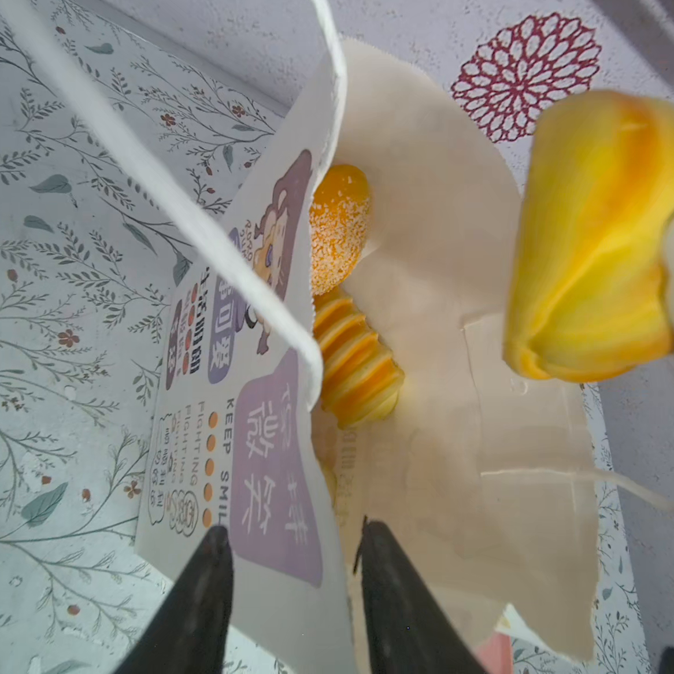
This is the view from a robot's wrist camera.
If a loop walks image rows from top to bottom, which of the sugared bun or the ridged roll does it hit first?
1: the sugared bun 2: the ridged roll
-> 1
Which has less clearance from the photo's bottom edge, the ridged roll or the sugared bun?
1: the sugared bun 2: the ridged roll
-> 2
